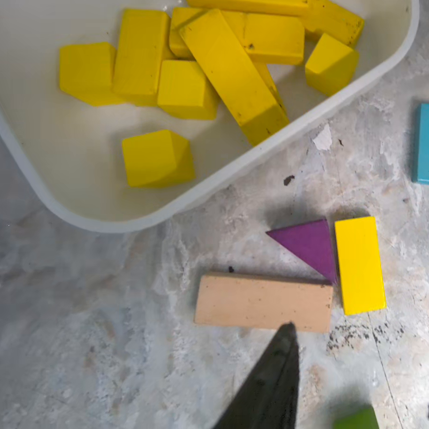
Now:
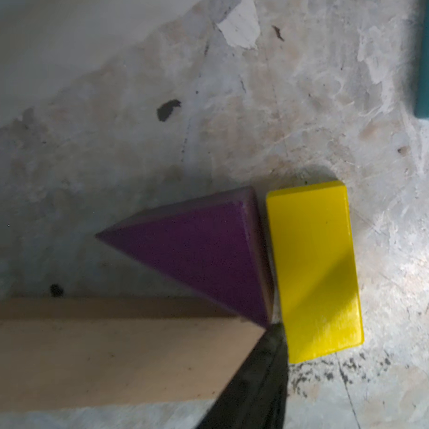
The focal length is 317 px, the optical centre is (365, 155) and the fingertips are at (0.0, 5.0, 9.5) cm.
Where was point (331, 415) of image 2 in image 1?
[368, 363]
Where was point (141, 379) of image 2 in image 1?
[271, 314]
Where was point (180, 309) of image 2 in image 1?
[289, 280]
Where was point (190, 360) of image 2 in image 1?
[295, 306]
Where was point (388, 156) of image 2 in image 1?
[398, 203]
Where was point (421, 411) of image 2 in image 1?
[425, 369]
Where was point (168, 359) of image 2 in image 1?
[284, 304]
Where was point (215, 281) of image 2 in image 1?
[314, 257]
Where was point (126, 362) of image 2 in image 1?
[265, 304]
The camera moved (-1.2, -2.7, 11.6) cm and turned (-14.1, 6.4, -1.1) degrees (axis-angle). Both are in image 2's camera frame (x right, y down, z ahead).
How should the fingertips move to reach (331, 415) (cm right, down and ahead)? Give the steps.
Same point in image 1: (368, 363)
Lens distortion: small
Without the rotation = (368, 363) rotated by (14.1, -6.4, 1.1) degrees = (331, 266)
Shift in y = 266 - 415 = -149 px
Pixels from centre = 266 - 155 = 111 px
Depth = (focal length × move down - pixels from centre × move ahead) / shift = (317 × (-2.7) - 111 × 11.6) / (-149) = (-855.9 - 1287.6) / (-149) = -2143.5 / (-149) = 14.4 cm
Right of the camera ≈ -1.5 cm
Down from the camera ≈ 11.1 cm
Offset = (right, down, depth) - fingertips = (-1.5, 11.1, 14.4) - (0.0, 5.0, 9.5) = (-1.5, 6.1, 4.9) cm
Would closing now pinch that exact spot? no
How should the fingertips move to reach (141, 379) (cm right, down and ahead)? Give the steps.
Same point in image 1: (271, 314)
Lens distortion: small
Without the rotation = (271, 314) rotated by (14.1, -6.4, 1.1) degrees = (239, 228)
Shift in y = 228 - 379 = -151 px
Pixels from centre = 228 - 155 = 73 px
Depth = (focal length × move down - pixels from centre × move ahead) / shift = (317 × (-2.7) - 73 × 11.6) / (-151) = (-855.9 - 846.8) / (-151) = -1702.7 / (-151) = 11.3 cm
Right of the camera ≈ -8.0 cm
Down from the camera ≈ 7.5 cm
Offset = (right, down, depth) - fingertips = (-8.0, 7.5, 11.3) - (0.0, 5.0, 9.5) = (-8.0, 2.5, 1.8) cm
Would closing now pinch that exact spot? no
